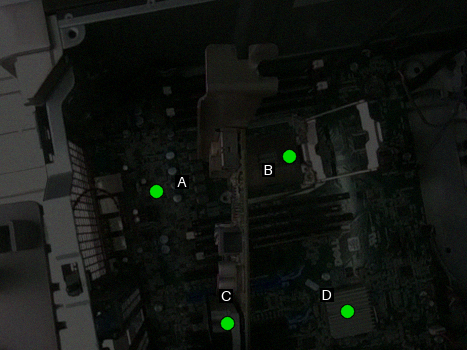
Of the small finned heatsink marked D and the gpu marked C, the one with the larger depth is the small finned heatsink.
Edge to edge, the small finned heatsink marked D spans 4 cm.
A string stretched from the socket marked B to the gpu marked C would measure 27 cm.
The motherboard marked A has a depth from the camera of 39 cm.
